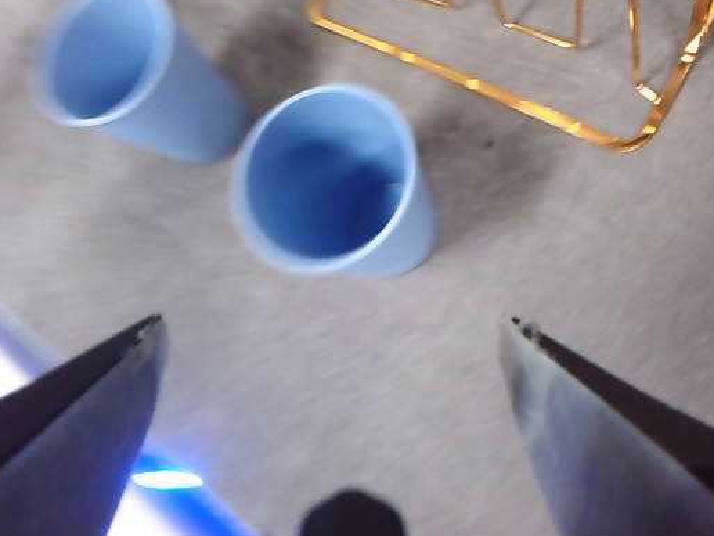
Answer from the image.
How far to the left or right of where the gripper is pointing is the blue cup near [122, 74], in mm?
Close to 136 millimetres left.
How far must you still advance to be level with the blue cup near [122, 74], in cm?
The blue cup near [122, 74]: 28.4 centimetres.
